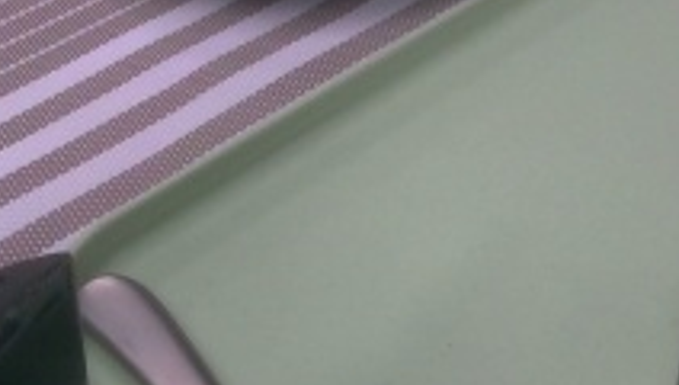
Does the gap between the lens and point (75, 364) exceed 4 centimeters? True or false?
true

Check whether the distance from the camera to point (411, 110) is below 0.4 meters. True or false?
true

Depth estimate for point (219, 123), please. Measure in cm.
around 22.1 centimeters

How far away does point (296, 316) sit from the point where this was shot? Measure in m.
around 0.176 meters

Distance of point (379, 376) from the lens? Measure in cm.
around 16.7 centimeters

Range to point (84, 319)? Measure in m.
around 0.175 meters

